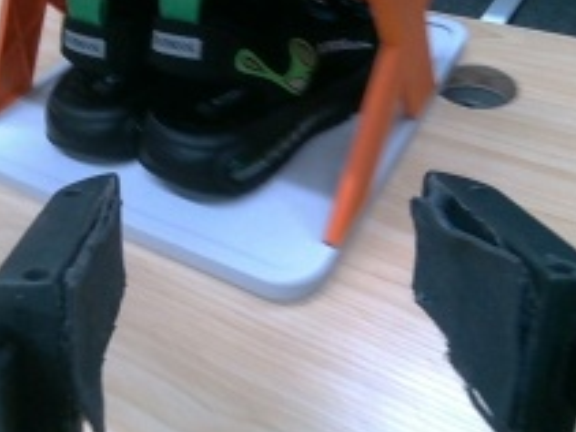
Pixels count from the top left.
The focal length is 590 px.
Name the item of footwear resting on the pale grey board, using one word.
Shoes

What is the range offset of the spot at pixel (186, 214) behind the spot at pixel (47, 373)? A rough figure will do.
Roughly 22 centimetres

what depth is the spot at pixel (203, 373) at
A rough figure will do.
Roughly 24 centimetres

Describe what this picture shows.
A pair of black shoes with green accents sits on a pale grey tray between orange supports on a light wooden surface, with two dark gripper fingers in the foreground.

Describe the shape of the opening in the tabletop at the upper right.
The opening is round.

depth of the shoes at (197, 80)
A rough figure will do.
Roughly 29 centimetres

